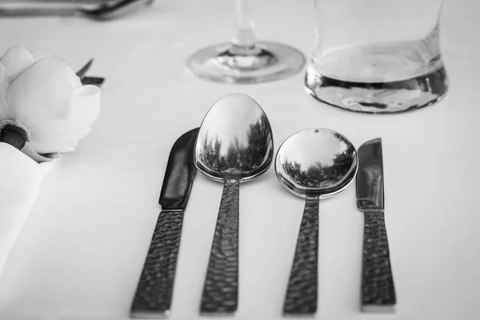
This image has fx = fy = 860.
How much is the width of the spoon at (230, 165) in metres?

0.041 meters

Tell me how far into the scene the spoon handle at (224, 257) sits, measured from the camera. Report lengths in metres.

0.447 meters

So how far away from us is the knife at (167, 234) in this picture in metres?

0.470 meters

